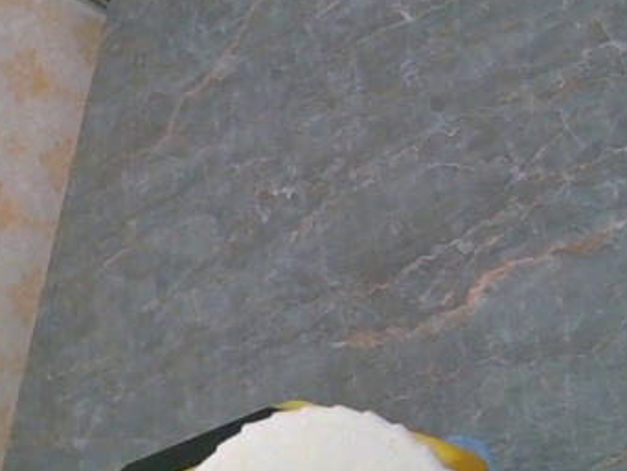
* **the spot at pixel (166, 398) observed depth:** 52 cm.
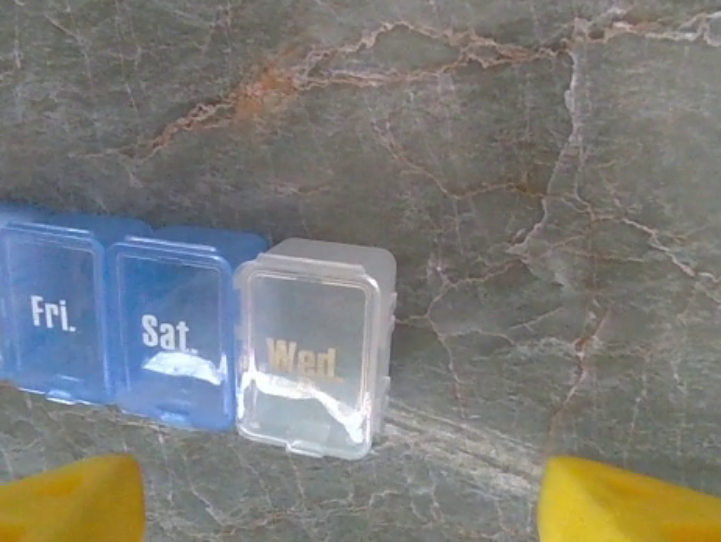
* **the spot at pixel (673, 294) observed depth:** 12 cm.
